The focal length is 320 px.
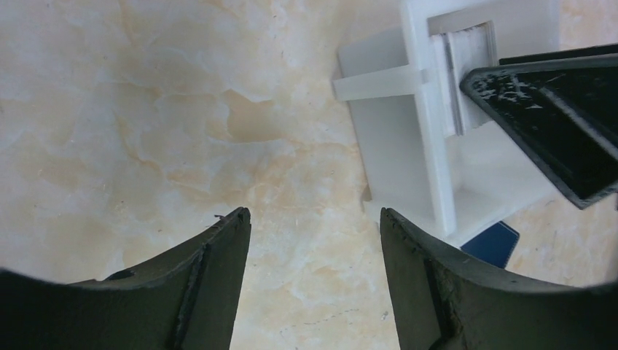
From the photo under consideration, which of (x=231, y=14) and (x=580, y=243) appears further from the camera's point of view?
(x=580, y=243)

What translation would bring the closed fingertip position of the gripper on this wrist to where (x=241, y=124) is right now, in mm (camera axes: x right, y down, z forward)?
(-43, -49, 38)

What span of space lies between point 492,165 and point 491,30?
0.124m

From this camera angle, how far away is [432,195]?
0.170 metres

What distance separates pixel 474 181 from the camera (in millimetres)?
278

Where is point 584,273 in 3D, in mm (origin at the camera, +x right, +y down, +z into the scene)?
(395, 144, 454)

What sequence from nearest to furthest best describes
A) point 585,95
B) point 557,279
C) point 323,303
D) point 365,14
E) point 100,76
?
1. point 585,95
2. point 100,76
3. point 365,14
4. point 323,303
5. point 557,279

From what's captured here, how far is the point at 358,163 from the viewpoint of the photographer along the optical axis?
0.233 metres

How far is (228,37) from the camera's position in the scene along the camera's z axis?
17.6 centimetres

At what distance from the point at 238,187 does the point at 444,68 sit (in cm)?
13.2

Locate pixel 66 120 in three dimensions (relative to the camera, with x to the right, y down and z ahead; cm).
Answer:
(-11.7, -2.6, 14.8)

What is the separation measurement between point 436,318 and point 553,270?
1.443 ft

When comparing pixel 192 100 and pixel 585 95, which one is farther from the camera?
pixel 192 100

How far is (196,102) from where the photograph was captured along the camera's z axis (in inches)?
6.84

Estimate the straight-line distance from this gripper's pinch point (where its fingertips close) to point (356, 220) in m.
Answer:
0.097

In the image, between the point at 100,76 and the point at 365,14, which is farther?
the point at 365,14

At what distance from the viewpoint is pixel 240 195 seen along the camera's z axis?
0.194m

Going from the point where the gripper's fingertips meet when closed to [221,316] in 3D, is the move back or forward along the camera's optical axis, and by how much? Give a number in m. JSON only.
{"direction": "back", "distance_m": 0.044}

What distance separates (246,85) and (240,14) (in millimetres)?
39

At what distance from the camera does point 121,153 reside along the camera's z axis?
0.160 m

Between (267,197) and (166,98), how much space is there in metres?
0.081

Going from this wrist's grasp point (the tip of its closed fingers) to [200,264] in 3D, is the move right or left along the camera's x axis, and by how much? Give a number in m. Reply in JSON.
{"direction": "left", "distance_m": 0.031}

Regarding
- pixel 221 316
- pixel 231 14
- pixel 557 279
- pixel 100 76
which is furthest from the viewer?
pixel 557 279

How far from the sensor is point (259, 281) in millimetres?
208

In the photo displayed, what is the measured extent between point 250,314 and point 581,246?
0.474 meters

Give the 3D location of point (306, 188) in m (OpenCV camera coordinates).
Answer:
(-0.005, 0.009, 0.215)

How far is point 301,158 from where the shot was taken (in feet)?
0.687
